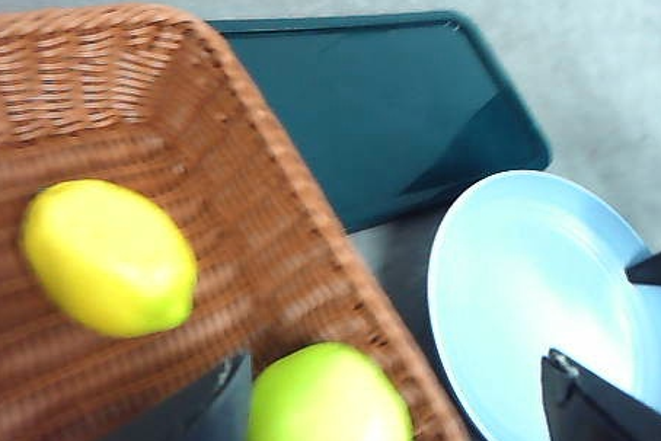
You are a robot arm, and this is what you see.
(1) How far ahead, along the approach direction, is the brown wicker basket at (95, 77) from the gripper fingers? (in inches) Roughly is fine.
Solution: 9
(2) Self-check: in my camera frame, up or down to aim at the brown wicker basket?
Solution: up
(3) Would the tool's pointing direction hit within 2 in of the flat black tray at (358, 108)?
Solution: Yes.
(4) In order to align with the brown wicker basket, should the arm translate left or right?
Solution: left
(5) How far is the lemon from me, looking through this camera? (in inches) Roughly is fine.
Solution: 11
(6) How far away from the viewer does the flat black tray sit? (in inches) Roughly is fine.
Solution: 18
(7) distance left right from fingers to the lemon? (in inches) Roughly is fine. Use signs: + is right.
Solution: -5
